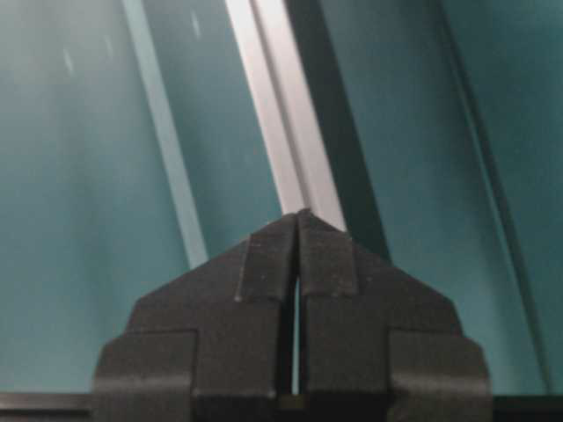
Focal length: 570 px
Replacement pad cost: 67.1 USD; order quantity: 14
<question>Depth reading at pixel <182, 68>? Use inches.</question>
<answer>14.3 in</answer>
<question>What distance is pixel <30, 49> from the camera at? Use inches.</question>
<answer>14.8 in</answer>
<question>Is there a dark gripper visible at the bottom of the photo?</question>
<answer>Yes, there is.</answer>
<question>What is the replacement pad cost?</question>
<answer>67.1 USD</answer>
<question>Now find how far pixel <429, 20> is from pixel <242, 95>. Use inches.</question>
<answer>4.9 in</answer>
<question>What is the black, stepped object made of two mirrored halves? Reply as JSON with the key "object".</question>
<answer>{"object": "gripper"}</answer>
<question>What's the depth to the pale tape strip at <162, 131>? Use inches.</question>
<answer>14.3 in</answer>
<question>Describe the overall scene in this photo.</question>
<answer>A dark, blocky gripper with its two halves close together points up from the bottom edge. Behind it is a blue-green surface crossed by slanting stripes, some pale and some dark. No other loose objects stand out clearly.</answer>
